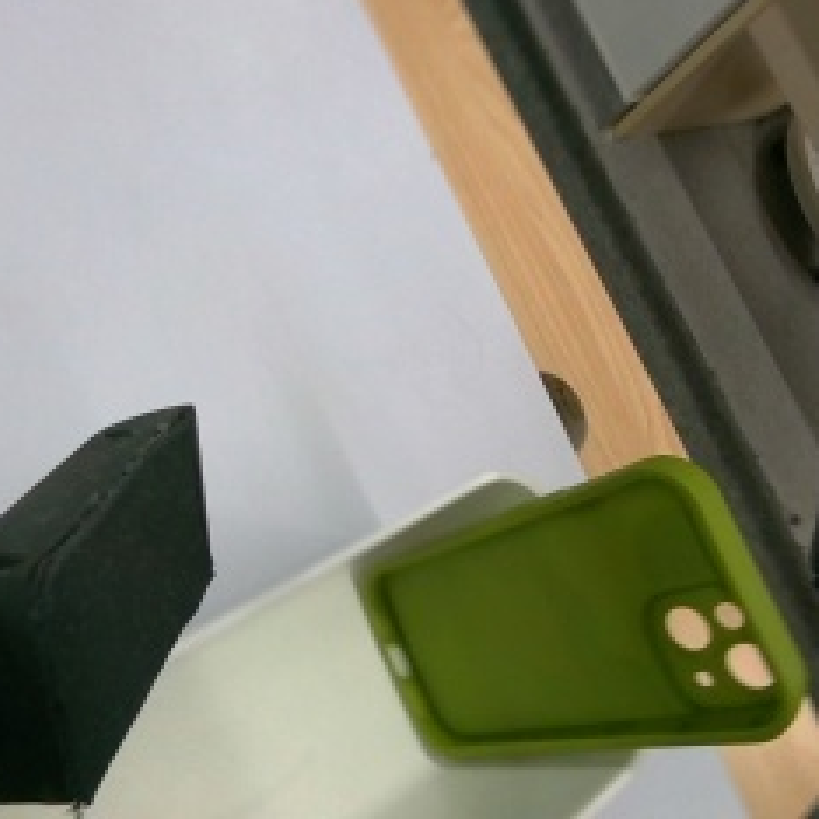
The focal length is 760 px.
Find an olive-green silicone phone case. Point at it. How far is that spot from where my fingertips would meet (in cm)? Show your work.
Where the fingertips would meet: at (503, 442), depth ≈ 11.2 cm
Olive-green silicone phone case: at (582, 631), depth ≈ 22.8 cm
Ahead = object depth - fingertip depth = 22.8 - 11.2 = 11.6 cm
Right of the fingertips ≈ 3.3 cm
Down from the fingertips ≈ 6.4 cm
Total distance = sqrt(ahead^2 + right^2 + down^2) = sqrt(11.6^2 + 3.3^2 + 6.4^2) = 13.7 cm
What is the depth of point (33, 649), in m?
0.064
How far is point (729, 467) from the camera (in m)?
1.387
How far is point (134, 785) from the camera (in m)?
0.237
